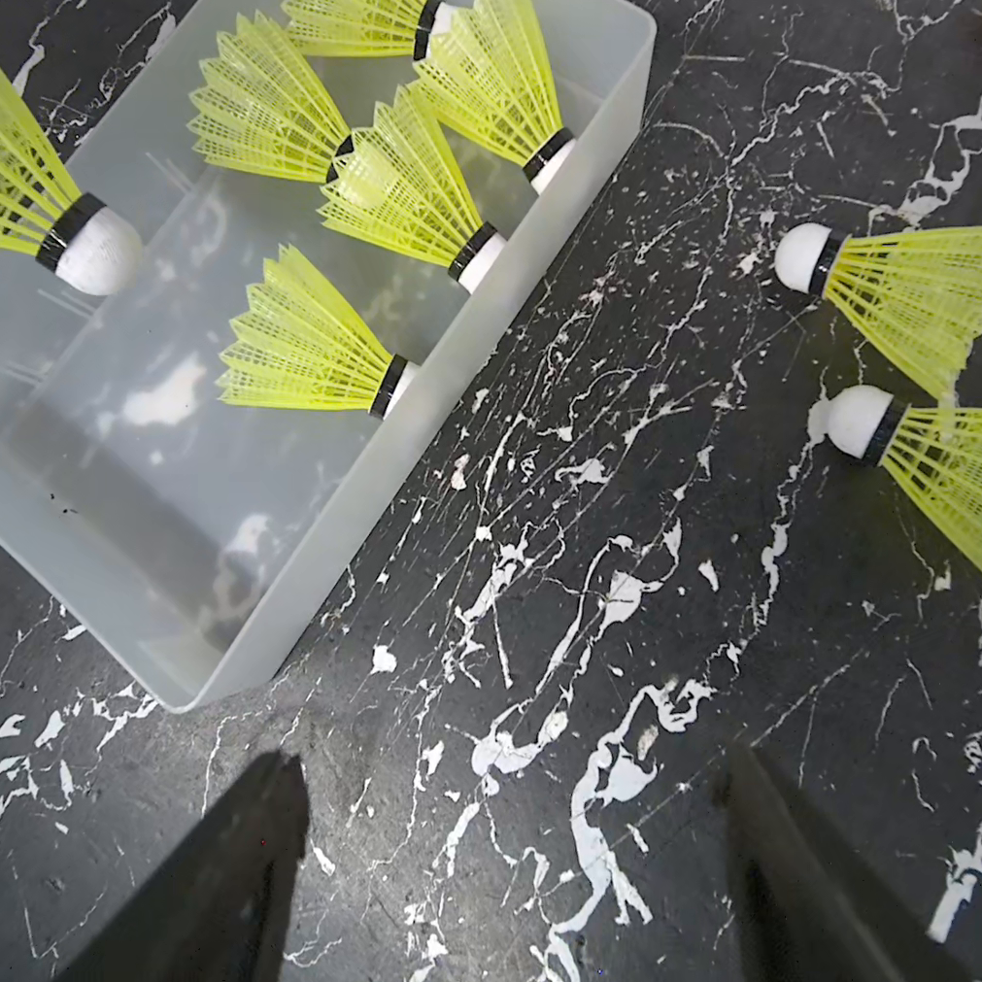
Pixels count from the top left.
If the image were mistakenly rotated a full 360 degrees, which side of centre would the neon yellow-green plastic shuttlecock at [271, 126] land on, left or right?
left
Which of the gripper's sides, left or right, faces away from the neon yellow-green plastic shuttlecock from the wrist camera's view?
right
